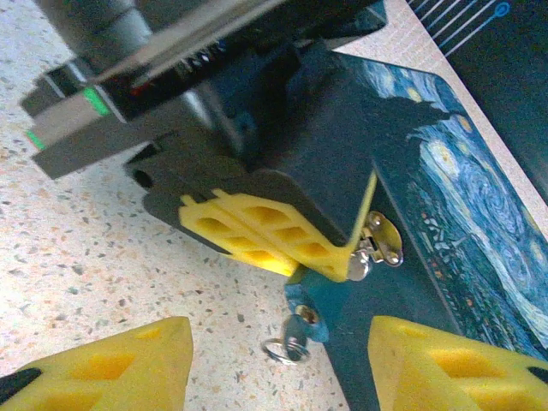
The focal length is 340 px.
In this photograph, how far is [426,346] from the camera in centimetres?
7.2

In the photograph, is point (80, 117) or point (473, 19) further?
point (473, 19)

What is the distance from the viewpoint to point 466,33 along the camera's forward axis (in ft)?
1.68

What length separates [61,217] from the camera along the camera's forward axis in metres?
0.13

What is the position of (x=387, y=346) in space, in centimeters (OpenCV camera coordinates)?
(2.7, 3.3, 8.0)

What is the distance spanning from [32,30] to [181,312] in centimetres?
15.2

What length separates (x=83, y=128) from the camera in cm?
7.7

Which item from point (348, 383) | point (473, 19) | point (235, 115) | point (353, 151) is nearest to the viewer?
point (235, 115)

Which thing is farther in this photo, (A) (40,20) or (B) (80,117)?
(A) (40,20)

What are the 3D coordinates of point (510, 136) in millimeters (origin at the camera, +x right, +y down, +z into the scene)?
(358, -110, 504)

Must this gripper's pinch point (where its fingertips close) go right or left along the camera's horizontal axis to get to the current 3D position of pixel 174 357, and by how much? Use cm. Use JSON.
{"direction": "left", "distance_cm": 2.6}

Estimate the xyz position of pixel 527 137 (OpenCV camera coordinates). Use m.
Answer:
(0.373, -0.106, 0.489)

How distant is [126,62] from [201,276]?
106 mm

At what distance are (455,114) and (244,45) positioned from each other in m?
0.18

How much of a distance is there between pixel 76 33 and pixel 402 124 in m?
0.14

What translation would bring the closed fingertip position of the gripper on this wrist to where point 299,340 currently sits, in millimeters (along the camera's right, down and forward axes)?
(6, 6, 11)

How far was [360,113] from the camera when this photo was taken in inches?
4.20

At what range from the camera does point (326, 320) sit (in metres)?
0.11

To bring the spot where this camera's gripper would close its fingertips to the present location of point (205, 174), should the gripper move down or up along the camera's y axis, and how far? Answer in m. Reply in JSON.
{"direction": "up", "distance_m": 0.042}

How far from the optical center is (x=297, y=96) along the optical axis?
89mm

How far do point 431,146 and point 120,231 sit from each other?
151mm

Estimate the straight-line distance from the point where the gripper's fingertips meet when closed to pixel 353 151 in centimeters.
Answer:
5.6

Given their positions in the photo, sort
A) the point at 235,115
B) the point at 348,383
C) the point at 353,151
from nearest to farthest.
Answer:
the point at 235,115
the point at 353,151
the point at 348,383

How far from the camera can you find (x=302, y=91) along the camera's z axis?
0.09 metres

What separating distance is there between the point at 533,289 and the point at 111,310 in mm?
190

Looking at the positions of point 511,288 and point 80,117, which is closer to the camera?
point 80,117

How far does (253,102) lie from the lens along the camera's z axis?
74mm
